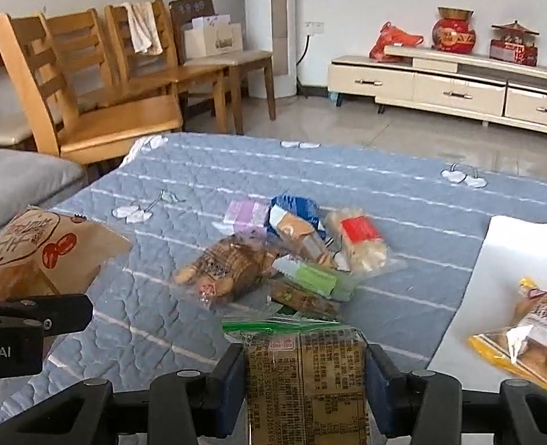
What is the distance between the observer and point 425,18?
227.0 cm

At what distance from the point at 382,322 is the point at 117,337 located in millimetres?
231

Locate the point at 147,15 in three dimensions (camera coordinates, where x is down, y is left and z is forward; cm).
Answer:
(-113.5, 70.7, 212.8)

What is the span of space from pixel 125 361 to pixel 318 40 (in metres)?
2.717

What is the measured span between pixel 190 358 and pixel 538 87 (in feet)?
7.853

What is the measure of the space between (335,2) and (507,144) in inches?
53.98

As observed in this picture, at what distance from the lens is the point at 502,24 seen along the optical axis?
6.711ft

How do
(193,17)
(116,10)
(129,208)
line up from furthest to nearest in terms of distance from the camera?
(193,17) > (116,10) > (129,208)

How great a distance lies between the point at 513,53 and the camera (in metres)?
2.028

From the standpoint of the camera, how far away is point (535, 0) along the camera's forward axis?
6.126ft

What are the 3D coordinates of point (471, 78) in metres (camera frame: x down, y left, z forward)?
(-0.826, -1.085, 2.169)

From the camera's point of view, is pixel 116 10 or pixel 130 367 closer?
pixel 130 367

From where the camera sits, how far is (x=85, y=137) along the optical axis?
1.159m

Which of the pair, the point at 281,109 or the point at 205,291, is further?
the point at 281,109

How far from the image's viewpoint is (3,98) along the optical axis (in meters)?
1.639

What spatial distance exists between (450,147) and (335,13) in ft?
3.937

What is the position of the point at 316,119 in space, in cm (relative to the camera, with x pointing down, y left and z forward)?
(-60.0, -24.3, 248.1)

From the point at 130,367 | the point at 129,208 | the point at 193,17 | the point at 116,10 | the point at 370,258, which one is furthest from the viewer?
the point at 193,17

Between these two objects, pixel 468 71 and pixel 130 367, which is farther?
pixel 468 71

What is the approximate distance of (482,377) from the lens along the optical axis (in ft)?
0.909

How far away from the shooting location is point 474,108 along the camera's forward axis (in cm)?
222.5

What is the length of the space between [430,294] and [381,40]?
8.111ft

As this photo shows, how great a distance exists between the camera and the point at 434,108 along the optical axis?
93.13 inches
